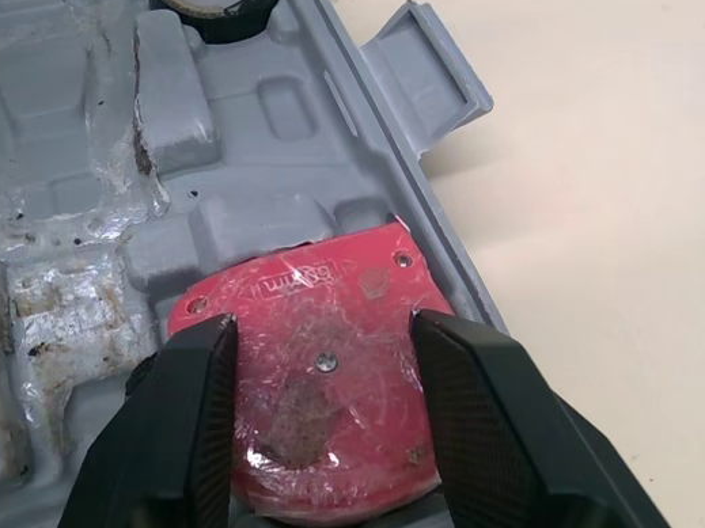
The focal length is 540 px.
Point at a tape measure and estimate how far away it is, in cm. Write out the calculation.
Pixel: (304, 321)
Endpoints: (281, 251), (389, 509)
Size in pixels = √((389 − 281)² + (509 − 251)²) = 280 px
Real size ≈ 5.2 cm
Depth = focal length × real size ÷ size in pixels = 540 × 5.2 ÷ 280 = 10.0 cm
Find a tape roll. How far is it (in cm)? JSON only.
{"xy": [226, 23], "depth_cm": 16.3}
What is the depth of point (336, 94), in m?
0.154
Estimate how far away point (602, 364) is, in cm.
13.5
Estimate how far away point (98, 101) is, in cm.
15.8
